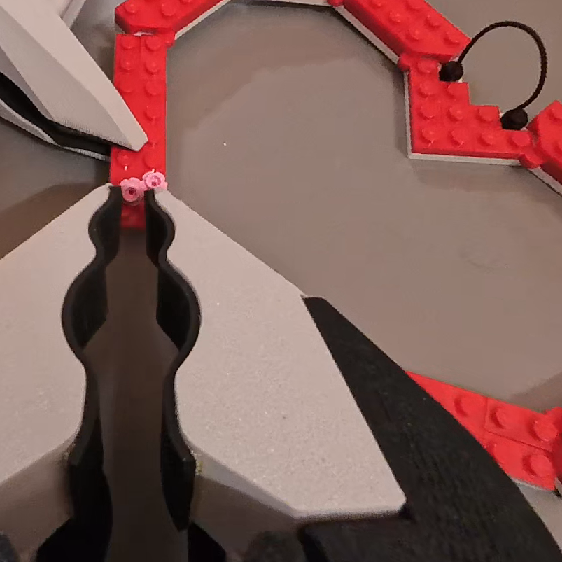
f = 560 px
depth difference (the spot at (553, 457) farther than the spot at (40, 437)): 9 centimetres
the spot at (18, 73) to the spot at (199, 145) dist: 6 centimetres
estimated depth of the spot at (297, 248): 17 centimetres
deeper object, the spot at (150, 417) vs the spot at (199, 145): the spot at (199, 145)
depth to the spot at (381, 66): 19 centimetres
